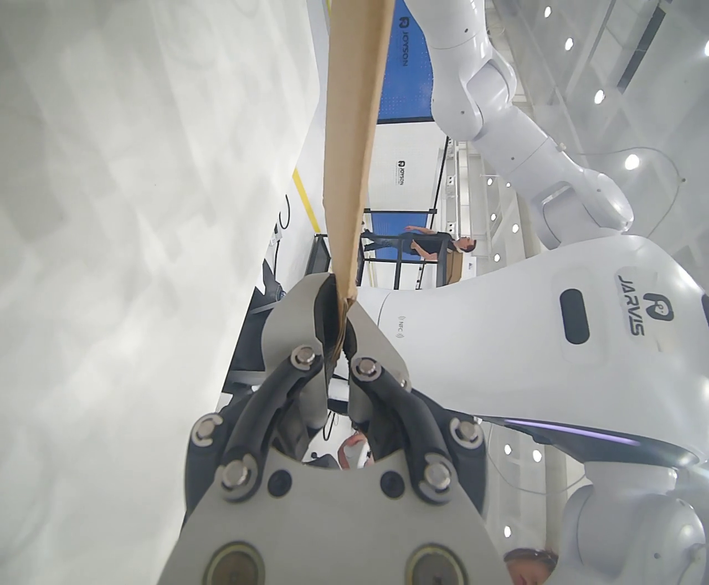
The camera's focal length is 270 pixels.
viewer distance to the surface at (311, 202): 217.3 centimetres.
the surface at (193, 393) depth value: 25.7 centimetres.
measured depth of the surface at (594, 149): 354.3 centimetres.
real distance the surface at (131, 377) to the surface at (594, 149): 556.5 centimetres.
